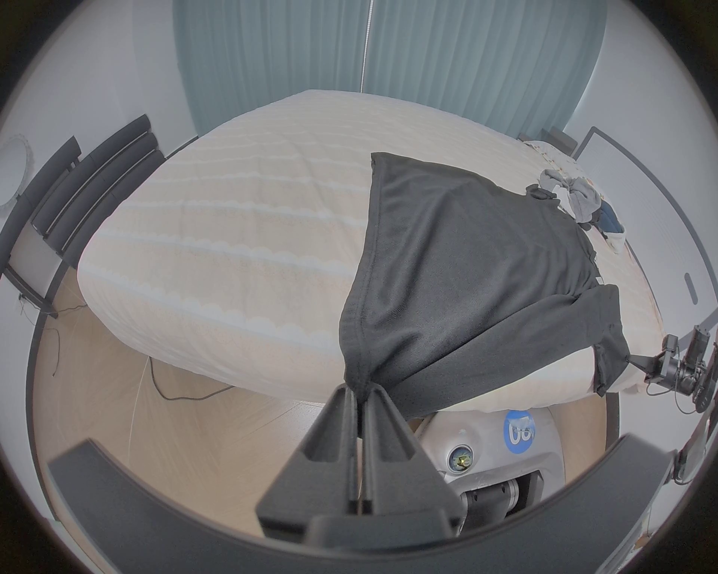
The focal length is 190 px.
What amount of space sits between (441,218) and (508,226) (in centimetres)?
13.1

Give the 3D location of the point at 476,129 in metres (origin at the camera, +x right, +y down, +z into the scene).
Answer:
(0.602, -0.801, 0.711)

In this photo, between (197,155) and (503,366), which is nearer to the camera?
(503,366)

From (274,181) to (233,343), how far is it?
9.76 inches

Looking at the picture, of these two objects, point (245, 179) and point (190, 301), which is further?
point (245, 179)

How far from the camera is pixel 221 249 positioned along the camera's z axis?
0.642 ft

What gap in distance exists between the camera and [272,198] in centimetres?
24.8

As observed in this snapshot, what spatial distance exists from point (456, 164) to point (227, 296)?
51.3 centimetres

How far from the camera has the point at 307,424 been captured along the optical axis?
45.3 cm

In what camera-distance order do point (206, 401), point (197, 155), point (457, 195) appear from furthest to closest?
point (206, 401) → point (197, 155) → point (457, 195)

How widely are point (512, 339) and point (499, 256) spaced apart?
0.108 m

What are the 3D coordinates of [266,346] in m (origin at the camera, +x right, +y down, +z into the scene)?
(-0.081, 0.053, 0.160)

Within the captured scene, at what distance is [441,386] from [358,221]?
20.5 cm

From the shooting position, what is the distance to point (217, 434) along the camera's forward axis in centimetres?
39.8

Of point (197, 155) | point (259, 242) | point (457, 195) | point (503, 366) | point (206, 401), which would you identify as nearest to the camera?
point (503, 366)

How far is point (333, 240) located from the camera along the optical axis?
0.219 meters

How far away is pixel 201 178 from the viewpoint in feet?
0.894

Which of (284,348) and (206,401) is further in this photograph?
(206,401)

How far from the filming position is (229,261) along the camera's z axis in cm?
18.9

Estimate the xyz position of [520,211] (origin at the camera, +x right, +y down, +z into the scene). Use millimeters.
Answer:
(308, -143, 285)

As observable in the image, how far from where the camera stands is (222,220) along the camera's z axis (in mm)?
219

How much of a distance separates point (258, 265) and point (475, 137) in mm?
915

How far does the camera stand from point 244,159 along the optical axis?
311 millimetres
